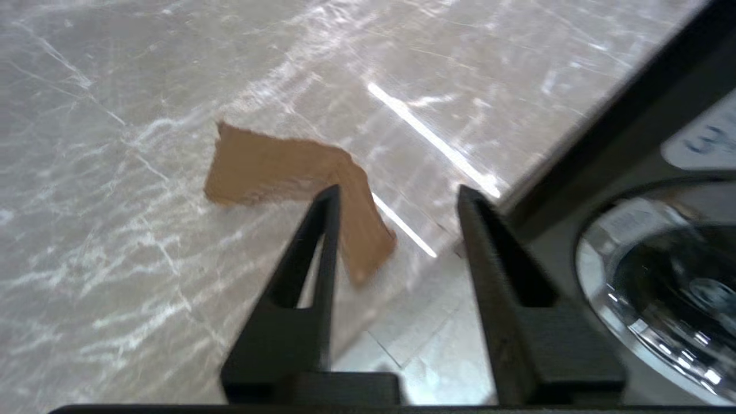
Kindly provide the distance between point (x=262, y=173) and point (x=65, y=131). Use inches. approx 6.9 inches
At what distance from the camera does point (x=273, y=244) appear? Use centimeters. Roughly 28.0 centimeters from the viewpoint.
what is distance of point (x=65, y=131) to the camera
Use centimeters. Roughly 31.6 centimeters.
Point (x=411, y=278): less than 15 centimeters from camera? No
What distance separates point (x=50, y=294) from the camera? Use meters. Its depth is about 0.253 meters.
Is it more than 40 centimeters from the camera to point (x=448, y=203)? No
